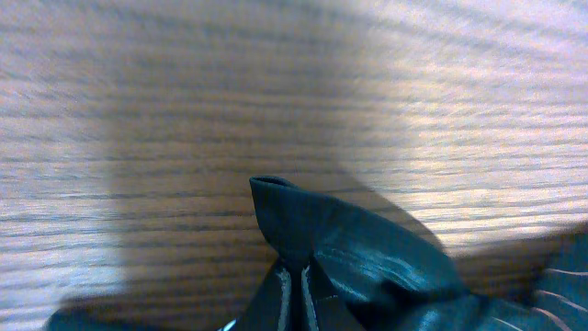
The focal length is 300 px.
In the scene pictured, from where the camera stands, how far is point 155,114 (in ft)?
0.32

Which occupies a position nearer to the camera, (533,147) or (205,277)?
(205,277)

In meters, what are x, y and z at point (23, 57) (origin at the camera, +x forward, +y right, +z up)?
(0.087, -0.081, 0.032)

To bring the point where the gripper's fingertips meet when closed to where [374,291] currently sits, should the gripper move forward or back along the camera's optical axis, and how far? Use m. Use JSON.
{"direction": "forward", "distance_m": 0.027}

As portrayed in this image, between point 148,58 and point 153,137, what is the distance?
2.5 centimetres

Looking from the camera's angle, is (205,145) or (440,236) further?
(440,236)

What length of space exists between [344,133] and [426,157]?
0.123ft

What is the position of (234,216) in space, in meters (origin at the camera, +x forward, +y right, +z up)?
(0.105, -0.022, -0.018)

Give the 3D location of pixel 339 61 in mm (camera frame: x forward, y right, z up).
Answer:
(110, 16, 39)

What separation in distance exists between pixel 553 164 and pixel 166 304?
0.17 meters

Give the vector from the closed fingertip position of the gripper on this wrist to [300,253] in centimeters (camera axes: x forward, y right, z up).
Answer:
(1.2, 0.2, 0.2)

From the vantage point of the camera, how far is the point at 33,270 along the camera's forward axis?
0.09 metres

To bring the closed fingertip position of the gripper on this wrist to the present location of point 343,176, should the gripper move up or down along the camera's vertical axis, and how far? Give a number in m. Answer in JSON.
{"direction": "up", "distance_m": 0.030}

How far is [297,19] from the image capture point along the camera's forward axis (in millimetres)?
105

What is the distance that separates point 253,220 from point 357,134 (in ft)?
0.16

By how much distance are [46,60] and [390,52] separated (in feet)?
0.38

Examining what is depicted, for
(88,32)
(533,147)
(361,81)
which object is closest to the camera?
(88,32)

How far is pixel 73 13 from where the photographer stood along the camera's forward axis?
0.293ft

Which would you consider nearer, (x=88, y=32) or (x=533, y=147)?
(x=88, y=32)

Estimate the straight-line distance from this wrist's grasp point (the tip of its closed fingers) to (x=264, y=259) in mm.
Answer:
17

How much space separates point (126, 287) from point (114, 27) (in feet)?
0.27

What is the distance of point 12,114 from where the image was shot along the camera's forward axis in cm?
8.7

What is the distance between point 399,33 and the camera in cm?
11.4

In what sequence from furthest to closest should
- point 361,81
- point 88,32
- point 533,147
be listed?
point 533,147, point 361,81, point 88,32

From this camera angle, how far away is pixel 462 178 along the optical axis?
4.96 inches

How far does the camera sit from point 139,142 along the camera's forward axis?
0.10m

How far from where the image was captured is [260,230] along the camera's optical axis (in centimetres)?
10.7
